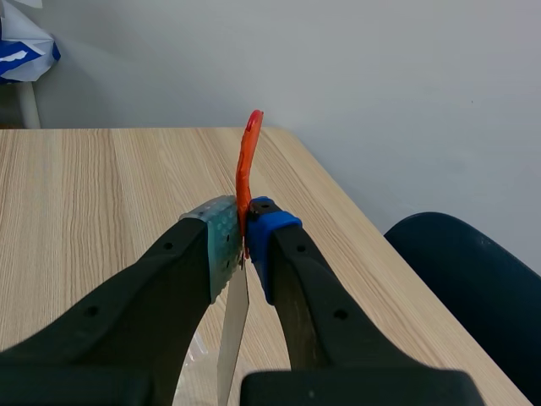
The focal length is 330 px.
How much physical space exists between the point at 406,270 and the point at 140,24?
72.2 centimetres

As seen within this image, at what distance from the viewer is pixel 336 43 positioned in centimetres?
66.3

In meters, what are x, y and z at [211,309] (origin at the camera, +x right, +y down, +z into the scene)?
(-0.075, 0.127, 0.390)

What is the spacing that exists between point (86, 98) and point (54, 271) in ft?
1.996

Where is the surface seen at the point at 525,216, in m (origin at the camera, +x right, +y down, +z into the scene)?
(0.616, 0.039, 0.805)

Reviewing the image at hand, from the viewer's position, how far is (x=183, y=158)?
613 mm

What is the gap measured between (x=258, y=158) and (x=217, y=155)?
3.20 inches

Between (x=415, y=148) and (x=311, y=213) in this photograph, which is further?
(x=415, y=148)

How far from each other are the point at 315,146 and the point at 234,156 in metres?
0.233

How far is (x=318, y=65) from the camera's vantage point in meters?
0.694

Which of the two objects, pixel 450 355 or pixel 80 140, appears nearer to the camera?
pixel 450 355

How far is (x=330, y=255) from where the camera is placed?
506mm

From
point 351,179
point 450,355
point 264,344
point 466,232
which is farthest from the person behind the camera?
point 351,179

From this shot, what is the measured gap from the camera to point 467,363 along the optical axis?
1.354 feet

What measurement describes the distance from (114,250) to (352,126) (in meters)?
0.559

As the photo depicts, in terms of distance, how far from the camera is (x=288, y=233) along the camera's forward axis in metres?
0.098

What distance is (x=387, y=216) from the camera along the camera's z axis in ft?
2.885

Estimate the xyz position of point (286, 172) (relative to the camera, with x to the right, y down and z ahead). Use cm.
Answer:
(2.2, -5.6, 65.5)

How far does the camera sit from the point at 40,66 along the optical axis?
0.691m

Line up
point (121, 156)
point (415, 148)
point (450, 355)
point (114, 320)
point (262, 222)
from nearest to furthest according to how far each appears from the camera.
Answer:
1. point (114, 320)
2. point (262, 222)
3. point (450, 355)
4. point (121, 156)
5. point (415, 148)

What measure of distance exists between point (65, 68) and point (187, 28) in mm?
342

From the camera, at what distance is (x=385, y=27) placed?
63.1 centimetres

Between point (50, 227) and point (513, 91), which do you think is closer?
point (50, 227)
